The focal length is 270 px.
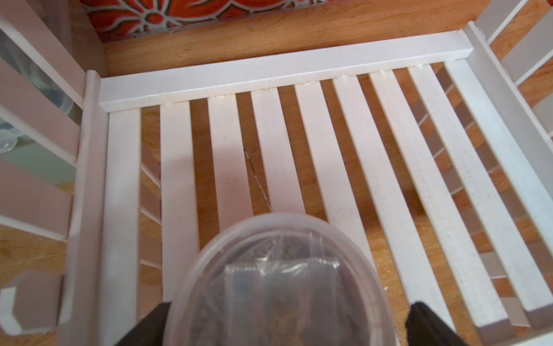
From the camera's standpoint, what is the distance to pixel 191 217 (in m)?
0.160

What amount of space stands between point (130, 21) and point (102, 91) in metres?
0.281

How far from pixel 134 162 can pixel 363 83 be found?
172mm

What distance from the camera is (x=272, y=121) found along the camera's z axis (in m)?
0.184

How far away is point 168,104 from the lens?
0.187 metres

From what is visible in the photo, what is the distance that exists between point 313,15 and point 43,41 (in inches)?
14.33

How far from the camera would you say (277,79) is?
0.191 meters

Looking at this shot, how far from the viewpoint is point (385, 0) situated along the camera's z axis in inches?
16.79

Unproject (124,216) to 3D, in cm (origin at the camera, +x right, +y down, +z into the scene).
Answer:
(-8.5, 2.2, 15.6)

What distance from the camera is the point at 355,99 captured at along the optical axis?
191 mm

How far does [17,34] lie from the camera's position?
12.4cm

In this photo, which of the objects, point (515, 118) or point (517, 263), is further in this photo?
point (515, 118)

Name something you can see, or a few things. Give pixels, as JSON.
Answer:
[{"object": "seed container", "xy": [280, 316]}]

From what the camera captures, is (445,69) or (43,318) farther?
(445,69)

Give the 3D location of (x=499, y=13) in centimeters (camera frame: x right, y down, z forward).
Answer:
(16.2, -10.9, 18.3)

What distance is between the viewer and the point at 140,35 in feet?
1.328

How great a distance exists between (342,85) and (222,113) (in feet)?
0.295

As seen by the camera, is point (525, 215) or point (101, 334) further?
point (525, 215)
